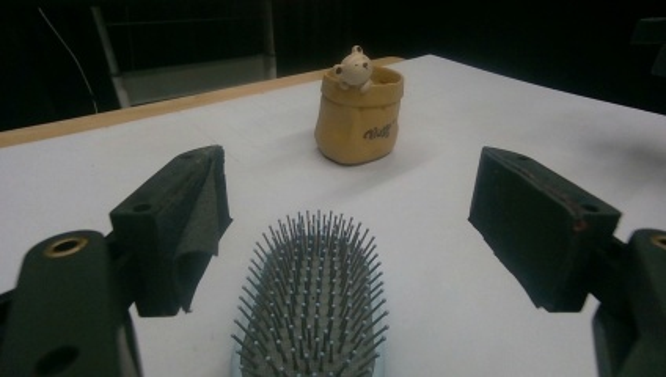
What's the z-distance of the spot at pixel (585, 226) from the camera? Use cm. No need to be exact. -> 7
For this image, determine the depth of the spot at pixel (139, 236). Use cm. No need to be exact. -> 7
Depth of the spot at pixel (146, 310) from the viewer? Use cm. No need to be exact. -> 8
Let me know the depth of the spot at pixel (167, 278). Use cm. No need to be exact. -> 8
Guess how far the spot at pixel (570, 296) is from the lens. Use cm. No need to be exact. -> 8
